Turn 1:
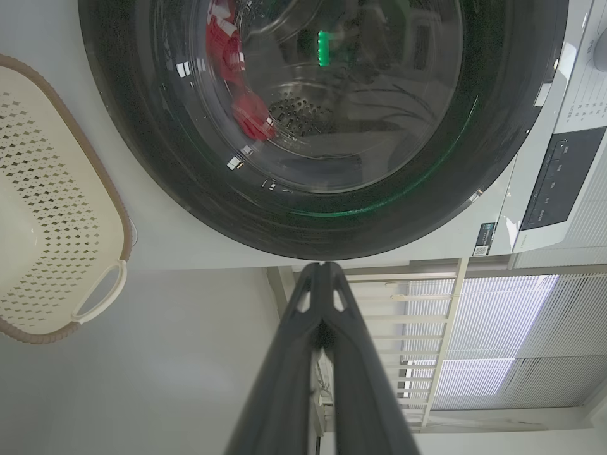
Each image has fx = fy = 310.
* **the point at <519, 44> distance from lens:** 28.8 centimetres
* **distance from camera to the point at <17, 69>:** 36.7 centimetres
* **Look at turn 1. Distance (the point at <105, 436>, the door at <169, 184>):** 56.5 centimetres
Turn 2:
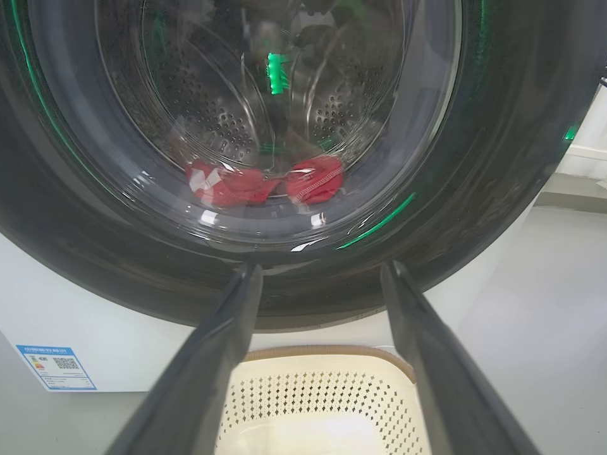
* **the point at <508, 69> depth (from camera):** 23.8 centimetres
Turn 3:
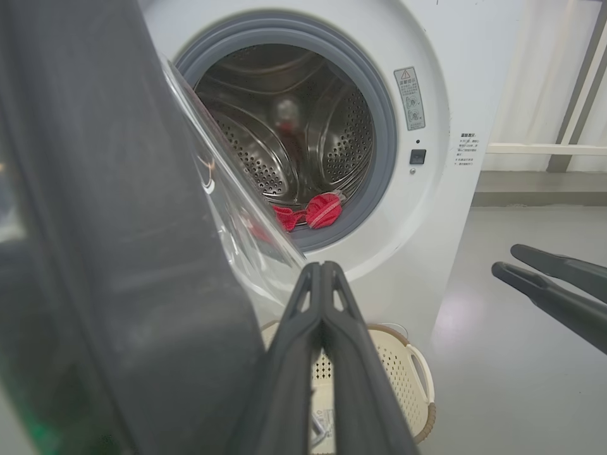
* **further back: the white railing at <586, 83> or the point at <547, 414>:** the white railing at <586, 83>
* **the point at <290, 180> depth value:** 84.5 centimetres
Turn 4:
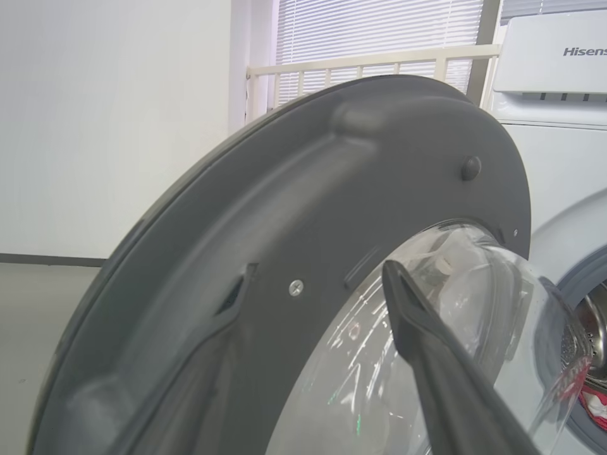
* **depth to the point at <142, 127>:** 119.8 centimetres
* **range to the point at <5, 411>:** 59.3 centimetres
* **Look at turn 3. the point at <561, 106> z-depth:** 122.4 centimetres
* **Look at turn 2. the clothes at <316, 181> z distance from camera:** 36.5 centimetres
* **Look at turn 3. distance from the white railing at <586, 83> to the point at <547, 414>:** 130.6 centimetres
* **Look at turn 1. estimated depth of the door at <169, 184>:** 42.6 centimetres
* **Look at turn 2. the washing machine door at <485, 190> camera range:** 28.4 centimetres
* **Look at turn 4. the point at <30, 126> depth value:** 112.5 centimetres
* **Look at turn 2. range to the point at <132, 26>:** 26.7 centimetres
